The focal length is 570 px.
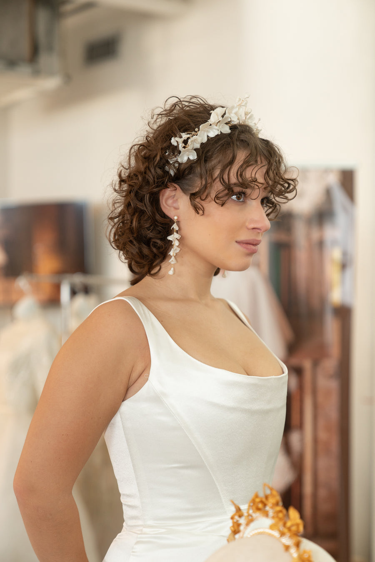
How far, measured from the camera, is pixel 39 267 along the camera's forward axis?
163 inches

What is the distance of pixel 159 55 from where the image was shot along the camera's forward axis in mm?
3609

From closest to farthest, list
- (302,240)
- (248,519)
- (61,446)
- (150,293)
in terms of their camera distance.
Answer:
(248,519) < (61,446) < (150,293) < (302,240)

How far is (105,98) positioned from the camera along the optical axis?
4.03 m

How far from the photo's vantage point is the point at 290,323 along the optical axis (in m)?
2.64

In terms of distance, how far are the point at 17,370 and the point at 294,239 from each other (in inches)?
58.4

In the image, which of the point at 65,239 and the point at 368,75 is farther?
the point at 65,239

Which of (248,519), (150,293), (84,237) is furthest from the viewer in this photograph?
(84,237)

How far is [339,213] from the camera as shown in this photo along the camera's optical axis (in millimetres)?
2594

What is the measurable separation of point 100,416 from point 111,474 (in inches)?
74.3

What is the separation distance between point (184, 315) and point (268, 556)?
0.60 m

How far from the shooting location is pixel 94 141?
4121mm

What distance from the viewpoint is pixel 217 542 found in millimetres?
1133

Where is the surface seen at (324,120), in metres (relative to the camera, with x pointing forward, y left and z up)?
(2.93, -0.70, 0.83)

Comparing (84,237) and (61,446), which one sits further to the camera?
(84,237)

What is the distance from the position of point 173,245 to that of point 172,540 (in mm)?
603

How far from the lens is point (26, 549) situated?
8.16ft

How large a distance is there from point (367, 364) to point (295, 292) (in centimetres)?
67

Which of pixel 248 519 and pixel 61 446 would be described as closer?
pixel 248 519

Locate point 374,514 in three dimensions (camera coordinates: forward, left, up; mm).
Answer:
(2645, -866, -1082)

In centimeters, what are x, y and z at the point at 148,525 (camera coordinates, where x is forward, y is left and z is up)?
(115, 8, -49)

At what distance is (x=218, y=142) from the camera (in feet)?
3.89

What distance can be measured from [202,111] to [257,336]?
1.80 ft
